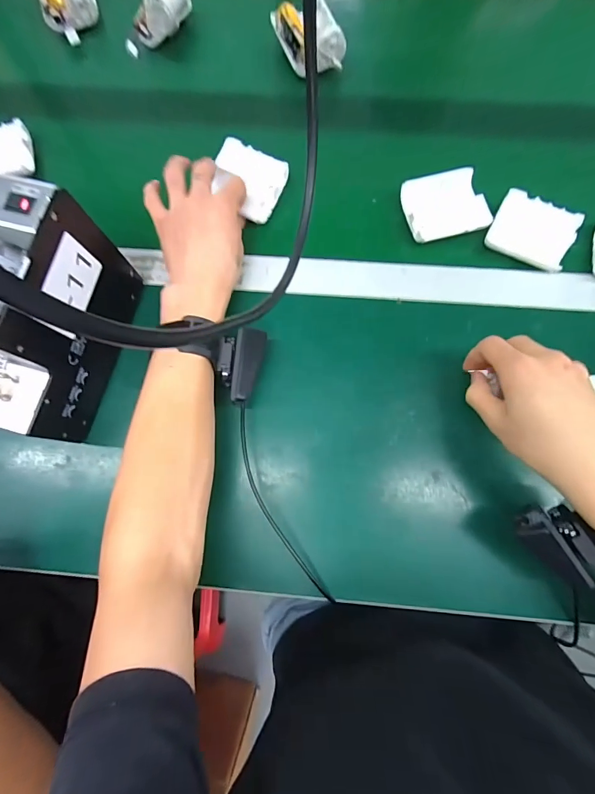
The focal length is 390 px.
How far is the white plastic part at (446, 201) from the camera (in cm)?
41.5
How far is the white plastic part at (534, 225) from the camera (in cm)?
41.1
